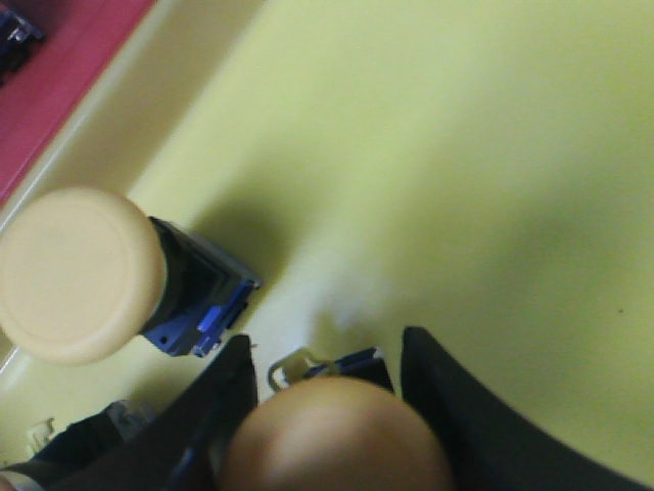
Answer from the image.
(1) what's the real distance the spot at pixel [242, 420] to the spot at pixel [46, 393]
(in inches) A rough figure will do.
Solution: approximately 5 in
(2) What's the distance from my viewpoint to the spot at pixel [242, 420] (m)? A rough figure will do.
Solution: approximately 0.09 m
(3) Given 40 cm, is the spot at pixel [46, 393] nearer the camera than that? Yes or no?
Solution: yes
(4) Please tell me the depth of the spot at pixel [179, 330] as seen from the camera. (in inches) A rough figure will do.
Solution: approximately 6 in
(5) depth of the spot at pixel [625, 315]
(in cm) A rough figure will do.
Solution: approximately 16 cm
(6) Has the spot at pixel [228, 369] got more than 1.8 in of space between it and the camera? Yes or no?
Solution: yes
